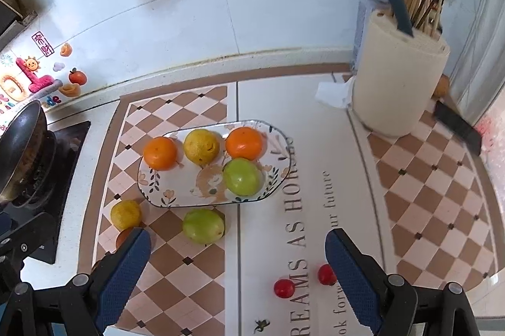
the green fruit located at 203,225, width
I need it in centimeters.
6.5cm, roughly.
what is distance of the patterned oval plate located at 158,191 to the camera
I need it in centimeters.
Approximately 41.6cm.
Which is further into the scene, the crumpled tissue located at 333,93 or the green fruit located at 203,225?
I think the crumpled tissue.
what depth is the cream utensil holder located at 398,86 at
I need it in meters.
Somewhere near 0.297m.
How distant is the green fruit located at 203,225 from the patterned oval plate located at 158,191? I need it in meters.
Roughly 0.134m in a straight line.
